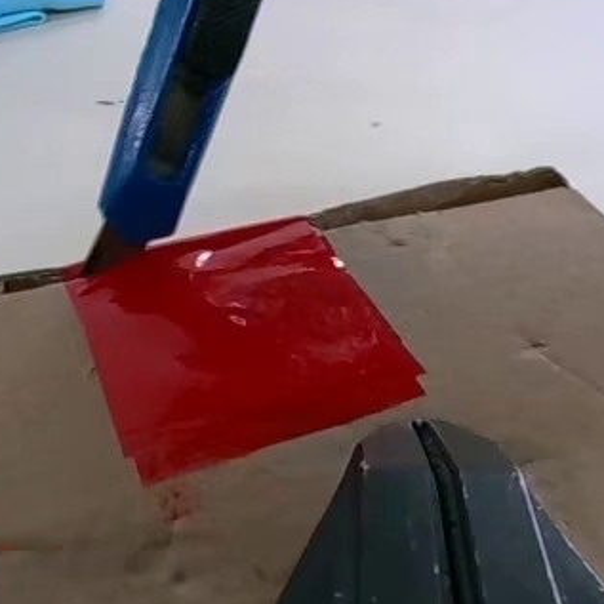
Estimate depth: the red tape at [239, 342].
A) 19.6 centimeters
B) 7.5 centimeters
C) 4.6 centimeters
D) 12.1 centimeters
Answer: D
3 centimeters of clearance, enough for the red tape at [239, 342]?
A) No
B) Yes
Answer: A
